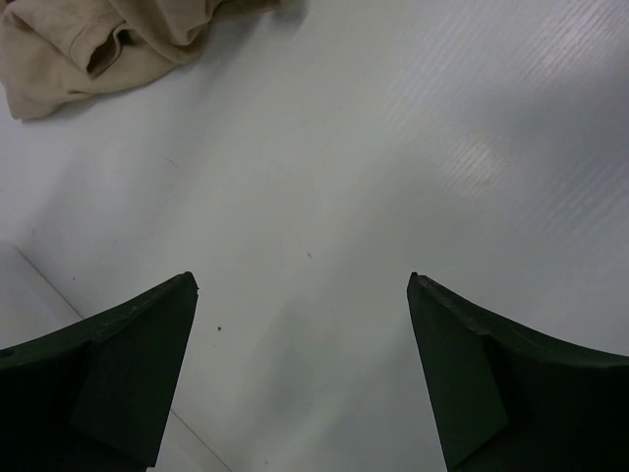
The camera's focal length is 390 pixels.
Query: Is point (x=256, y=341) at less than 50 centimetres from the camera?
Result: yes
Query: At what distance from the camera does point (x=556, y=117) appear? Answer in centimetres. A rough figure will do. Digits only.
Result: 20
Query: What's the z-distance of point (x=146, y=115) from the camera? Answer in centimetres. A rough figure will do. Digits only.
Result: 30
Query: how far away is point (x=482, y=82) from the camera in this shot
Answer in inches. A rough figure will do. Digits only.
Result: 8
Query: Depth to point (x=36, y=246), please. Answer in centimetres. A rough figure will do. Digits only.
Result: 35
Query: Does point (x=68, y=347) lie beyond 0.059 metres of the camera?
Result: yes
